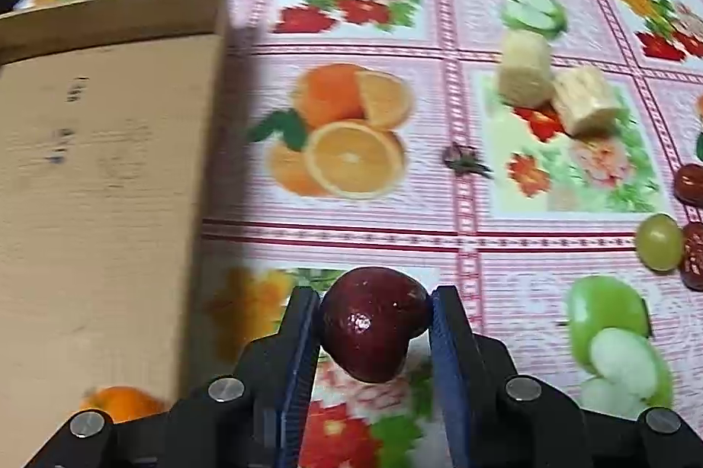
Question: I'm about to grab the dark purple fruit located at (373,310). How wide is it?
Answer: around 2.3 centimetres

